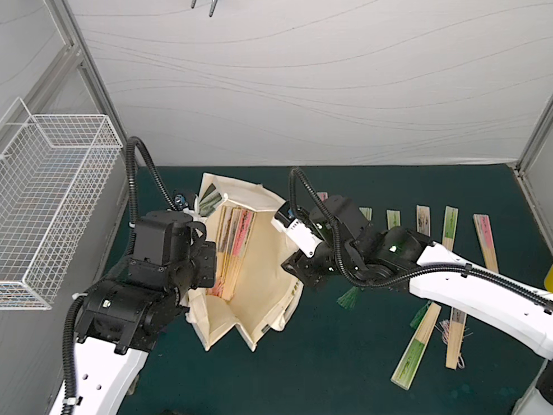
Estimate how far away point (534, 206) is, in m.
1.22
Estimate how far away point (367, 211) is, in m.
1.12
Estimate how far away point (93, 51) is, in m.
0.97
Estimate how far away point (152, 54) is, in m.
0.98
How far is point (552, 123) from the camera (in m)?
1.13
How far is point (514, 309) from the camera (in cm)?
47.0
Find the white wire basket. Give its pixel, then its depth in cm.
(59, 169), 79.2 cm
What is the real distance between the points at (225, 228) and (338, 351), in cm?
36.7
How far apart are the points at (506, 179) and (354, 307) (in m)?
0.66
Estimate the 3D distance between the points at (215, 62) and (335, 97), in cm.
31.1
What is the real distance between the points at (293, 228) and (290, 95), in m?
0.51
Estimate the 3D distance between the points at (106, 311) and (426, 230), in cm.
83.0
